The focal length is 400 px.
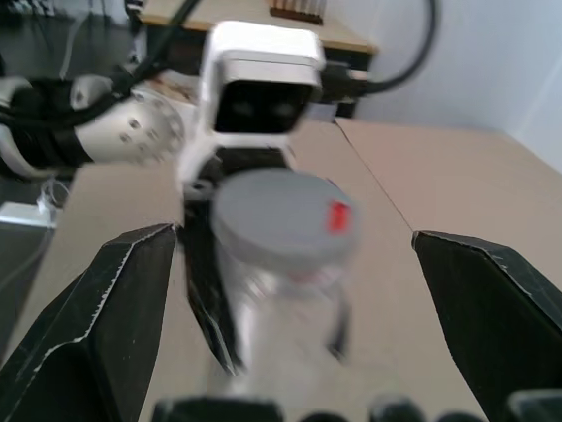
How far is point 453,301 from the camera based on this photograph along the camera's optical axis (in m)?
0.088

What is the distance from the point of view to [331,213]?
12.5 centimetres

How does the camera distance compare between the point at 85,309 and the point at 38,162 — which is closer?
the point at 85,309

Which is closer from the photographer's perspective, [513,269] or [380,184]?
[513,269]

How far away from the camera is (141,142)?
0.803ft

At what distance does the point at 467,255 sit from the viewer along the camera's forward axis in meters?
0.082

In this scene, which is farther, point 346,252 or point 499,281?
point 346,252

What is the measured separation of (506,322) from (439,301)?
0.024 meters

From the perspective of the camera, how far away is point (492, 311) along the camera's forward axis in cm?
7.4

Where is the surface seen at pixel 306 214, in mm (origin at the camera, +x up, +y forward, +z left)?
(-1, 123, -8)

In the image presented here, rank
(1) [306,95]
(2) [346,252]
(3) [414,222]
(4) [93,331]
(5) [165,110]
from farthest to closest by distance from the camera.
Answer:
(3) [414,222]
(5) [165,110]
(1) [306,95]
(2) [346,252]
(4) [93,331]

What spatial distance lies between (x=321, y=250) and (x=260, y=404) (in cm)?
6.2

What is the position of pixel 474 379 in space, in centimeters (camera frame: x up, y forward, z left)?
(-3.4, 8.1, -3.9)

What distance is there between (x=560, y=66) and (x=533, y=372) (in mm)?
866

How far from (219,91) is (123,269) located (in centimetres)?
10.5

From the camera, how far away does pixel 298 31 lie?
0.159m

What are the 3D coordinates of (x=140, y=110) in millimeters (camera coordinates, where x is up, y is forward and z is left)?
(61, 236, 86)

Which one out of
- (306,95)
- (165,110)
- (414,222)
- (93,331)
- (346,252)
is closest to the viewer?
(93,331)

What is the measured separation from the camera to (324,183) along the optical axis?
0.142m

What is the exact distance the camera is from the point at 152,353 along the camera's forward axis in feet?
0.272

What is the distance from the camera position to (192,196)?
0.178 m

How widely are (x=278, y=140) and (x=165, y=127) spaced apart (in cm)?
9.2

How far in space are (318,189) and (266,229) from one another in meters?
0.031
